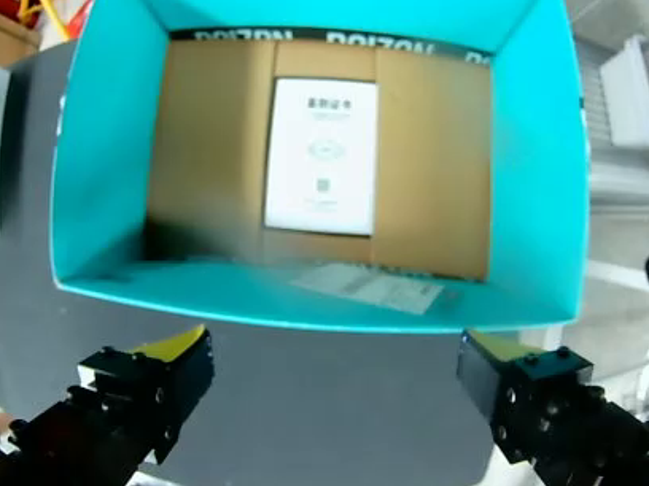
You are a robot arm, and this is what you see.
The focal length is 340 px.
how far is it pixel (199, 27) to the teal shoebox at (99, 127)
A. 0.244 m
B. 0.370 m
C. 0.161 m
D. 0.106 m
C
Identify the one closer to the camera: pixel (134, 19) or pixel (457, 413).
A. pixel (457, 413)
B. pixel (134, 19)
B
Judging from the image, how far is pixel (412, 121) from pixel (427, 153)?
A. 0.014 m
B. 0.061 m
C. 0.023 m
D. 0.037 m
D
In this photo, does the teal shoebox at (99, 127) lie less than 0.14 m from the point the shot was taken from?
A. No
B. Yes
A
What depth does the camera see pixel (598, 289) at?
A. 0.371 m
B. 0.208 m
C. 0.116 m
D. 0.664 m
A
Taking depth into account, what's the distance between pixel (457, 413) and pixel (598, 289)?
A. 0.275 m
B. 0.554 m
A
How far does the camera sit from pixel (199, 27)?
A. 0.298 m
B. 0.533 m
A
depth from camera for pixel (427, 131)
A. 0.234 m
B. 0.329 m
B
